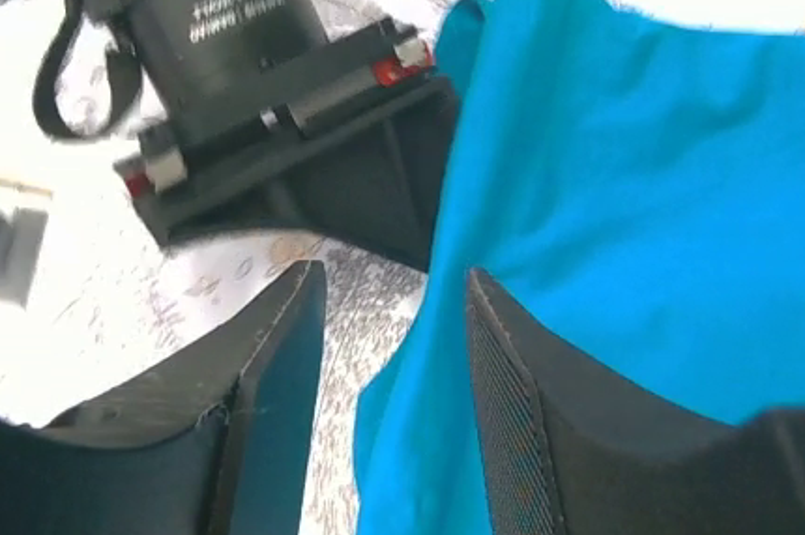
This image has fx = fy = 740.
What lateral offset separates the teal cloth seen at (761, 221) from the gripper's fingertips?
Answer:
Roughly 12.3 cm to the right for the teal cloth seen at (761, 221).
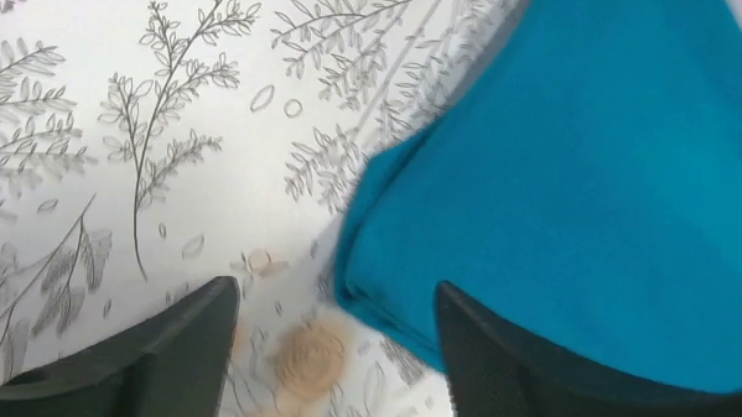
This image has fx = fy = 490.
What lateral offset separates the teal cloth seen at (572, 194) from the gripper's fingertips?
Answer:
Roughly 10.2 cm to the right for the teal cloth seen at (572, 194).
